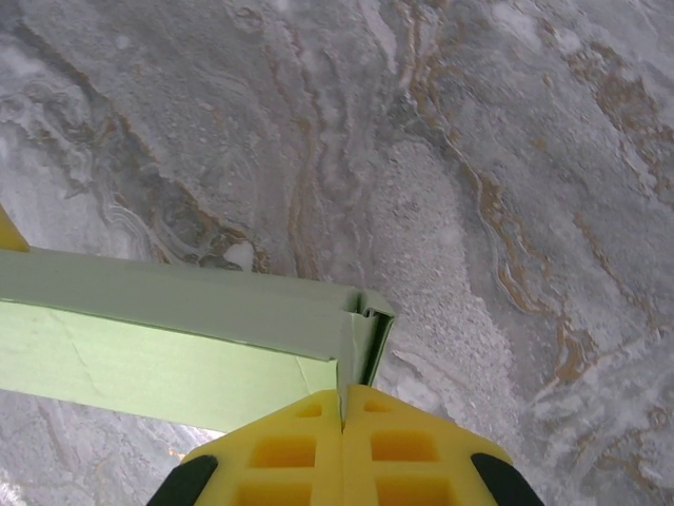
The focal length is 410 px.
(1) Of the spot at (236, 93) and the spot at (594, 454), which lies nearer to the camera?
Solution: The spot at (594, 454).
(2) If I'm looking through this camera, how far away is the spot at (562, 192) (mm)?
Solution: 233 mm.
(3) What distance separates the spot at (57, 66) from the camera (mm)?
Solution: 295 mm.
(4) Depth reading at the spot at (603, 444) (mm)?
Solution: 216 mm.
